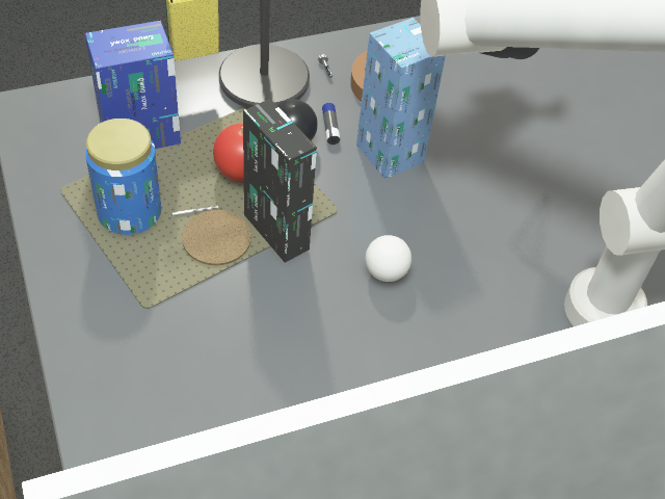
At what distance from the camera does the battery at <330, 124> appear? (in meters)
Answer:
1.35 m
The jar at <124, 176> — depth? (in meters)
Answer:
1.14 m
Is the box at <136, 78> less than 0.6 m from the camera? Reply YES or NO.
Answer:
NO
Find the depth of the ball at <388, 258>. (in meters)
Answer:
1.17 m
Distance from camera to the surface at <393, 10>: does it exceed 1 m? Reply YES or NO.
Answer:
YES
